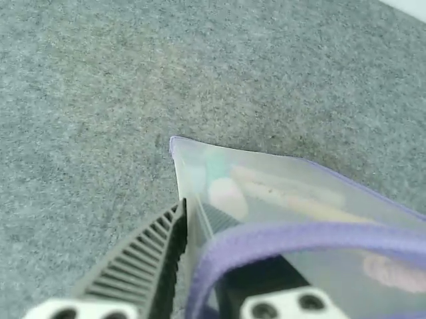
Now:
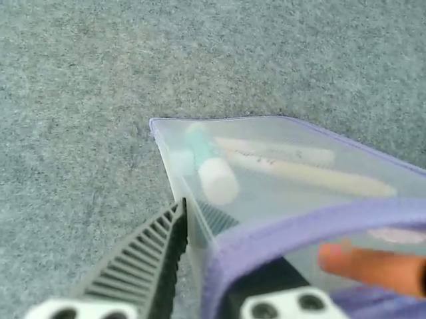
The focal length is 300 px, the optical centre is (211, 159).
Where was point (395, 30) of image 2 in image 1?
[415, 73]
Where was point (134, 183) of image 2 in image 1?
[154, 193]
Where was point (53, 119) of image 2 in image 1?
[84, 123]
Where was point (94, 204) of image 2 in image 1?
[114, 209]
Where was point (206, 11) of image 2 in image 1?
[239, 36]
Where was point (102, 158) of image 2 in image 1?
[126, 165]
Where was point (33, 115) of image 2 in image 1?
[65, 117]
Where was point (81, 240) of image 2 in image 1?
[97, 244]
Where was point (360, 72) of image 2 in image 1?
[380, 110]
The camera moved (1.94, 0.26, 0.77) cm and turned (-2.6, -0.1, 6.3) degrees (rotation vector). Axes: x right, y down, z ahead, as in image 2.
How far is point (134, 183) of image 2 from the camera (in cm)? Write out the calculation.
Same point in image 1: (154, 193)
Lens distortion: small
Without the rotation = (154, 193) rotated by (2.6, 0.1, -6.3) degrees = (158, 185)
Parallax in x = 158 - 134 = 24 px
Pixels from centre = 158 - 211 = -53 px
Depth = (focal length * move right - pixels from centre * move ahead) / parallax = (300 * 1.94 - (-53) * 0.77) / 24 = (582 - (-40.81)) / 24 = 622.81 / 24 = 26.0 cm
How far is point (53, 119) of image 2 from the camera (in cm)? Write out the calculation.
Same point in image 1: (84, 123)
Lens distortion: small
Without the rotation = (84, 123) rotated by (2.6, 0.1, -6.3) degrees = (80, 123)
Parallax in x = 80 - 53 = 27 px
Pixels from centre = 80 - 211 = -131 px
Depth = (focal length * move right - pixels from centre * move ahead) / parallax = (300 * 1.94 - (-131) * 0.77) / 27 = (582 - (-100.87)) / 27 = 682.87 / 27 = 25.3 cm
